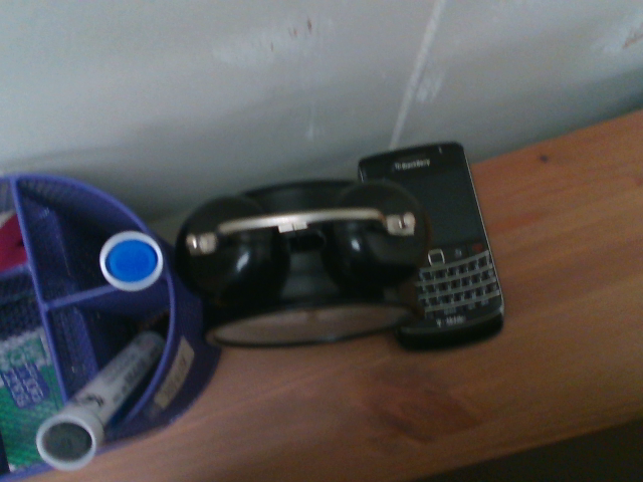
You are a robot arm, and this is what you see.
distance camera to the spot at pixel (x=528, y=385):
29.5cm.
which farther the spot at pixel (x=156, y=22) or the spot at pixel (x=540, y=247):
The spot at pixel (x=540, y=247).
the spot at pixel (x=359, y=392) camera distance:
29.7cm.
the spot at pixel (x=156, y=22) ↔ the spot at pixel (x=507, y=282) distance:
20.8cm.
